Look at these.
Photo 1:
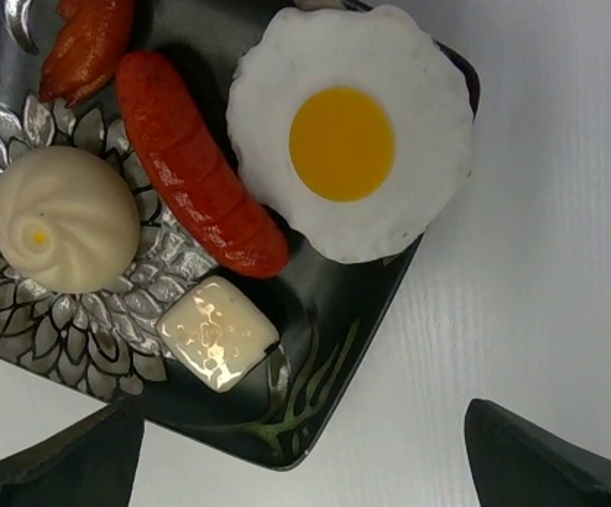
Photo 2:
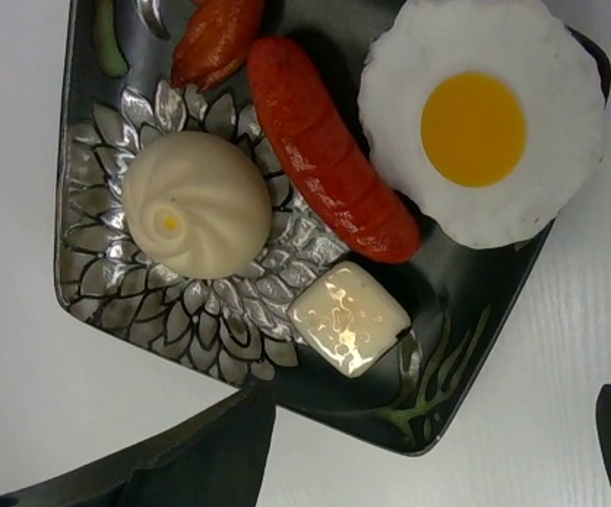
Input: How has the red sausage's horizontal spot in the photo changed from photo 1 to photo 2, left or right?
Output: Right.
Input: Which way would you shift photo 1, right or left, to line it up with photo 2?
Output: Right.
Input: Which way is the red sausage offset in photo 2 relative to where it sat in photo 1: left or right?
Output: Right.
